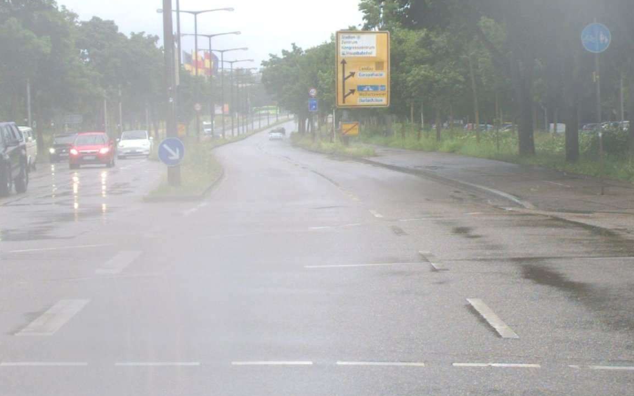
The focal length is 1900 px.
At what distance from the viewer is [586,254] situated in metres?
21.0

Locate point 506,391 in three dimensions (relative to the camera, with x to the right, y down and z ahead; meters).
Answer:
(1.09, 1.11, 10.95)

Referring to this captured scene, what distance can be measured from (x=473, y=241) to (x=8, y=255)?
5831 mm

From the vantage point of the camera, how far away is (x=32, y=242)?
23.6 meters

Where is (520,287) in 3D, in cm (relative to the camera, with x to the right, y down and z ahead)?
(182, 80, 1701)

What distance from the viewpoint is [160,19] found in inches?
1546

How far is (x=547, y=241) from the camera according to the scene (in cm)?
2322

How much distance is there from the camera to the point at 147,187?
39634 mm

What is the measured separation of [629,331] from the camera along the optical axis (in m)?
14.1

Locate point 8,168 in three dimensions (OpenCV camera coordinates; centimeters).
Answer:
(-727, -68, 4463)

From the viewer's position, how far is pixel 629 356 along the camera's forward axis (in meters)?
12.3

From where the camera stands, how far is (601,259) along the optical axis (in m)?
19.9

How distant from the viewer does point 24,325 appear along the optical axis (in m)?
14.2
